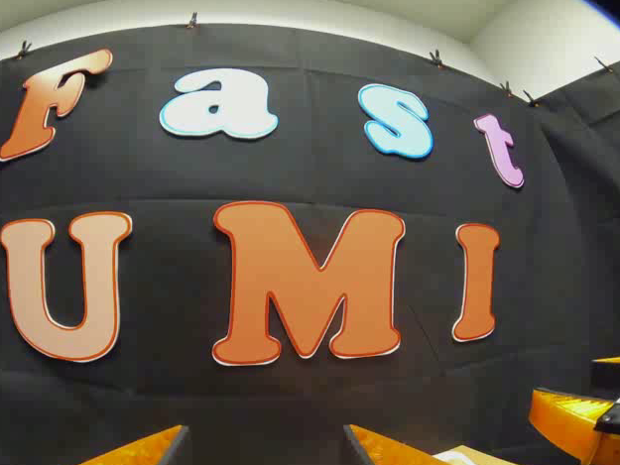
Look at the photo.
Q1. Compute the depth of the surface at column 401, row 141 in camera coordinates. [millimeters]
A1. Estimated at 662 mm.

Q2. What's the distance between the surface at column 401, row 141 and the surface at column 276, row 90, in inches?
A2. Close to 11.5 in.

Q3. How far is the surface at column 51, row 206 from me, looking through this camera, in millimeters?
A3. It's 458 mm away.

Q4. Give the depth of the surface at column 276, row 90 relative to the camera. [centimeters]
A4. Estimated at 62.3 cm.

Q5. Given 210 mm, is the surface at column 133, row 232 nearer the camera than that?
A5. no

